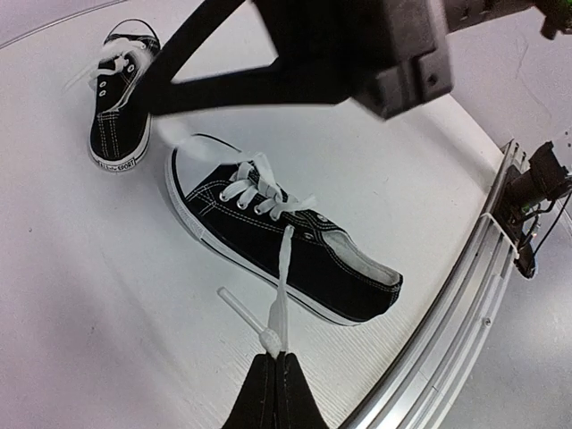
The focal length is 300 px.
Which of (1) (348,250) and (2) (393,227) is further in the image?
(2) (393,227)

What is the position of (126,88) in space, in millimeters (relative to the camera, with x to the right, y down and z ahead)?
(-163, -130, 281)

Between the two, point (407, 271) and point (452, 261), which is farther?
point (452, 261)

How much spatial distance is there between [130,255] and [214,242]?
0.264 ft

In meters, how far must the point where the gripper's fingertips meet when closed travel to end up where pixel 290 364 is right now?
0.01

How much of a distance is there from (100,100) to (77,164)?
0.07 meters

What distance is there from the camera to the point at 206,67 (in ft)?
1.29

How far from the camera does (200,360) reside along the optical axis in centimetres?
23.2

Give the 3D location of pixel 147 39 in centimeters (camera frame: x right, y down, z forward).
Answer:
(-17.4, -22.6, 33.8)

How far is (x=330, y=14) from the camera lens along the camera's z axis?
0.08 meters

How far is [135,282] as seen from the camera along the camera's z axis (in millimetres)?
245

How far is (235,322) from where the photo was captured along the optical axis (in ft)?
0.84

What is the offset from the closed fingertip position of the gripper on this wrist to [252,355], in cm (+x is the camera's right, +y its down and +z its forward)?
(-2.3, 7.6, 15.2)

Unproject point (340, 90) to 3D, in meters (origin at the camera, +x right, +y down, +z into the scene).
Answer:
(0.021, -0.040, 0.096)

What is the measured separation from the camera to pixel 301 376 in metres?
0.07

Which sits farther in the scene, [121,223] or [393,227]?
[393,227]

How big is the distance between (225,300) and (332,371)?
12.1 centimetres

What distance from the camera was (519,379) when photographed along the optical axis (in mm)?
292

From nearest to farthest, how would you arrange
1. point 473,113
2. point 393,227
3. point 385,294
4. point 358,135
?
point 385,294 < point 393,227 < point 358,135 < point 473,113

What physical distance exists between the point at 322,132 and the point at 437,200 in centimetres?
19.5

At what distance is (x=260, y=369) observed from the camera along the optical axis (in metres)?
0.08

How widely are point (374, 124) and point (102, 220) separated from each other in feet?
1.27

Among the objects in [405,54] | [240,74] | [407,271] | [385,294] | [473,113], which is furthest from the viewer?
[473,113]

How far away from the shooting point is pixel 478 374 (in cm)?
27.8

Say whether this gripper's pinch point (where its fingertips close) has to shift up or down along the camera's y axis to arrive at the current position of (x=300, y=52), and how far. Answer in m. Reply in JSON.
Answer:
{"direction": "up", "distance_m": 0.104}

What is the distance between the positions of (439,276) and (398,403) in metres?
0.17

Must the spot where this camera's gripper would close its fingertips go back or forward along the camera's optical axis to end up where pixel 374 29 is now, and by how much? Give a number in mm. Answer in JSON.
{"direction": "back", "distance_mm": 17}
